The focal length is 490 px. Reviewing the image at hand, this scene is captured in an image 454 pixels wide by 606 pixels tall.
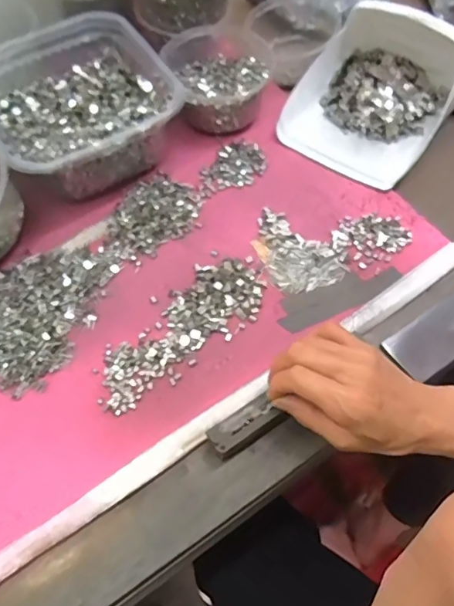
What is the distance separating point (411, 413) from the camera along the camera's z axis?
1.066 feet

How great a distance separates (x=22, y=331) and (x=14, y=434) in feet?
0.285

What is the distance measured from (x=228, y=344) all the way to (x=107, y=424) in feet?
0.391

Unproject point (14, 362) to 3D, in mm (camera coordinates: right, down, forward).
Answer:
(-176, 50, 415)

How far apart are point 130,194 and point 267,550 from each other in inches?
16.62

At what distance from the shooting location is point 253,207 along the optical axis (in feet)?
1.638

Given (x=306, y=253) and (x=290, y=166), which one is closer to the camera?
(x=306, y=253)

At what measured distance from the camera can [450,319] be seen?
0.427m

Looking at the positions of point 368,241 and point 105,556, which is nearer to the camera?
point 105,556

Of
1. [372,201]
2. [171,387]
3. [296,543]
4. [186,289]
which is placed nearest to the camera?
[171,387]

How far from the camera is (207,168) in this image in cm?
52.2

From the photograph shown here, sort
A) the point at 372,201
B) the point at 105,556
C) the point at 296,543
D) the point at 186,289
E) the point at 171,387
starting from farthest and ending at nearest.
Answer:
the point at 296,543 → the point at 372,201 → the point at 186,289 → the point at 171,387 → the point at 105,556

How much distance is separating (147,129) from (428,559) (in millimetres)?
440

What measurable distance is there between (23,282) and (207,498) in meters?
0.246

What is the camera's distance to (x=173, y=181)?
0.516 meters

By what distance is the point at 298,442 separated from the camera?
0.384 meters

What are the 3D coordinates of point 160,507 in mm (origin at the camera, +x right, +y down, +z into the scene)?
(-51, 157, 365)

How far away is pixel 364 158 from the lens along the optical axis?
521 millimetres

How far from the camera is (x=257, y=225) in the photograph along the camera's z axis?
1.589ft

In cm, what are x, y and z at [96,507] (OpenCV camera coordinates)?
(-9.7, 15.4, 35.9)

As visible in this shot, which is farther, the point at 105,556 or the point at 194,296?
the point at 194,296

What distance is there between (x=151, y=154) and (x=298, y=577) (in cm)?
48.7

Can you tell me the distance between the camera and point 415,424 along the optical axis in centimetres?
32.5
